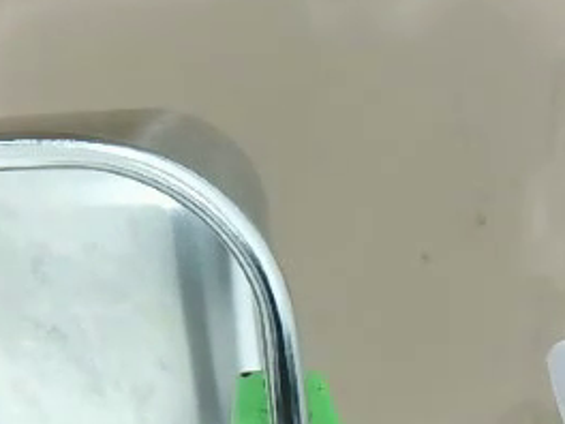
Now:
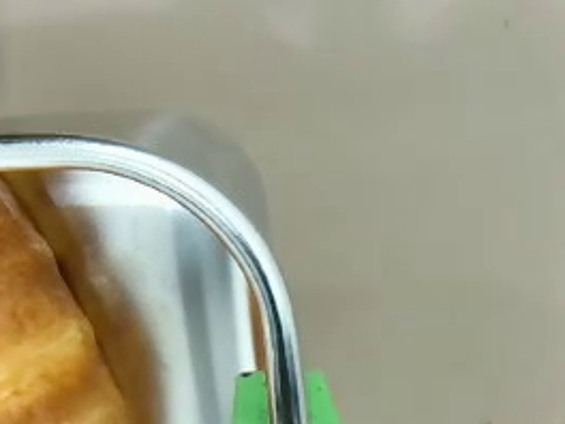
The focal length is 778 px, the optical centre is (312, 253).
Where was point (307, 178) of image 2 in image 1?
[344, 20]
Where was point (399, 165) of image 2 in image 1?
[412, 11]
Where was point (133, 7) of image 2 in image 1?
out of view
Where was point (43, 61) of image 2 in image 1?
out of view
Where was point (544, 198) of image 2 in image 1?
[520, 38]
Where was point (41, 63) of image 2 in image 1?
out of view
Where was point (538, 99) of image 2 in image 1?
out of view
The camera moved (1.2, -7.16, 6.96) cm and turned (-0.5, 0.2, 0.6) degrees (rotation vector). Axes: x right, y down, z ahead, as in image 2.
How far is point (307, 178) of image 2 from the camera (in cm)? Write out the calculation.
In image 1: (344, 20)
Lens distortion: too large to triangulate
Depth by eye ≈ 22.2 cm
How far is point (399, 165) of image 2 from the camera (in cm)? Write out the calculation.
In image 1: (412, 11)
Lens distortion: too large to triangulate
Depth by eye ≈ 22.0 cm
